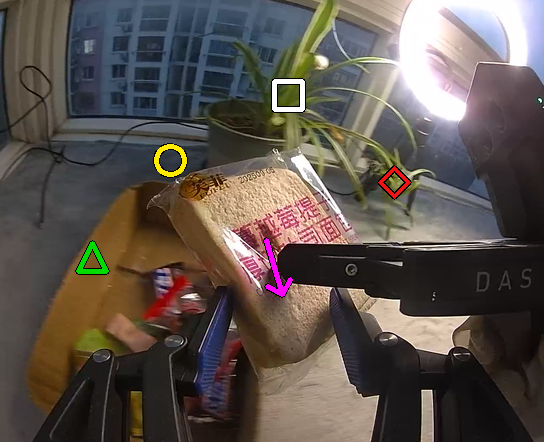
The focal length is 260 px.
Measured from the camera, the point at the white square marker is 29.9 centimeters away.
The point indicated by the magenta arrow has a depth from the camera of 11.7 centimeters.
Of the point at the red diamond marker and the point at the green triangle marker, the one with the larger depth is the point at the red diamond marker.
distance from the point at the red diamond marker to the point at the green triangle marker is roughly 42.8 centimeters
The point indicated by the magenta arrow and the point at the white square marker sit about 26.7 centimeters from each other.
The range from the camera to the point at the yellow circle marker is 42.0 centimeters.
